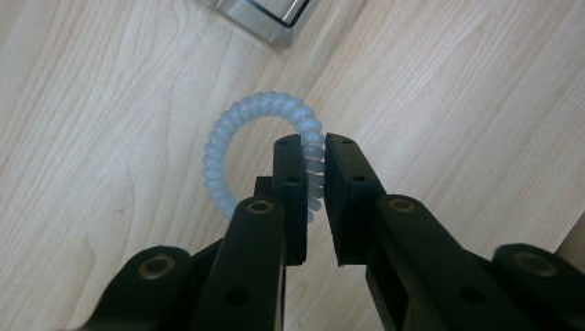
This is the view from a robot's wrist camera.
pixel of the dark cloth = dark cloth not visible
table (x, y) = column 104, row 104
